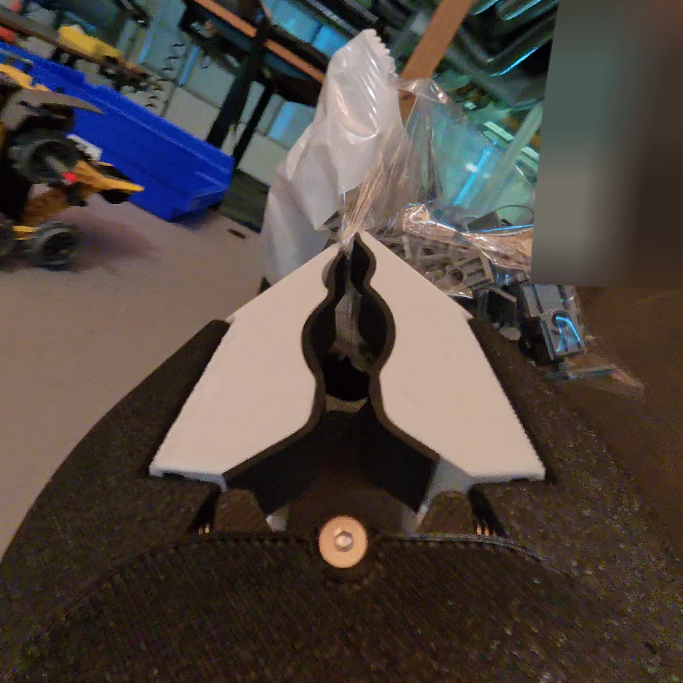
Could you estimate how far point <422, 229> is from the camera? Answer in millimetres. Digits only.
141
In this picture, how far from the camera is point <599, 466>? Answer in millimetres. Digits only.
68
Work out how far point <652, 409> is from point <422, 229>. Answer in millimetres. Digits only.
147
Based on this photo, what's the distance between point <406, 663> and point <87, 98>? Answer in millimetres. Digits only.
631
How far off is point <87, 98> from whoever took this picture? Answer in millimetres. Digits only.
475
Is point <406, 663> nearer the camera than point <184, 349> is? Reply YES or NO.
YES
From this vantage point, how far off is point <288, 94>? Answer in millimetres. Digits only.
2349
